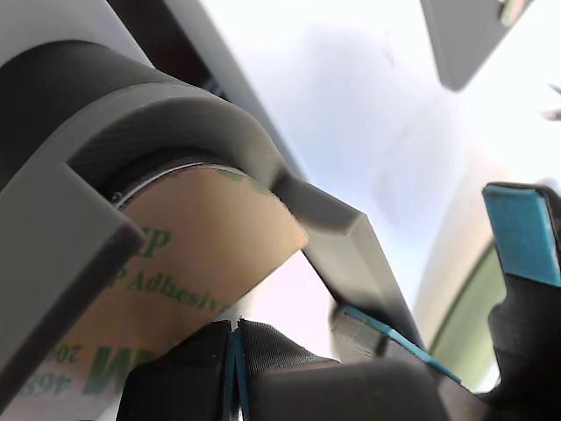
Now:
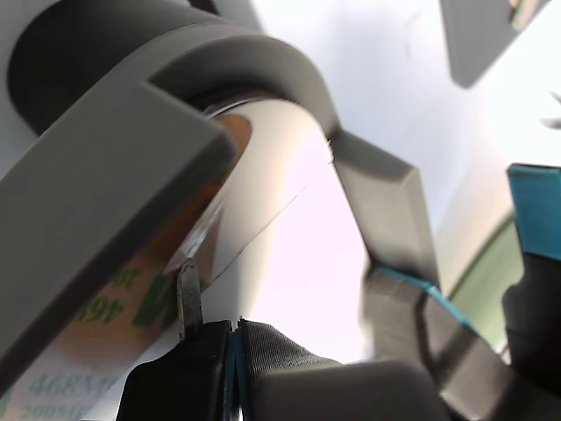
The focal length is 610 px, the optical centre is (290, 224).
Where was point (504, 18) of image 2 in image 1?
[493, 15]
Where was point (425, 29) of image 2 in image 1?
[408, 35]
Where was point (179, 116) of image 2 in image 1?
[90, 204]
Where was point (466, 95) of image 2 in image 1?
[458, 97]
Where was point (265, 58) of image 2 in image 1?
[191, 120]
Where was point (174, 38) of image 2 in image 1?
[96, 110]
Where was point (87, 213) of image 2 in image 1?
[13, 306]
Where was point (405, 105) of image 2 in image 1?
[392, 114]
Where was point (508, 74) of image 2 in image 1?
[502, 71]
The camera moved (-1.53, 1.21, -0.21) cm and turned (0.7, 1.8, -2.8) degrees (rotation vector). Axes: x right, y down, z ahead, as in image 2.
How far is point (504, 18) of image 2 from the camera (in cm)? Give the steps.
Match in image 1: (493, 15)
Lens distortion: too large to triangulate
Estimated depth ≈ 35.2 cm
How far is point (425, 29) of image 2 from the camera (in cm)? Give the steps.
Match in image 1: (408, 35)
Lens distortion: too large to triangulate
Estimated depth ≈ 29.9 cm
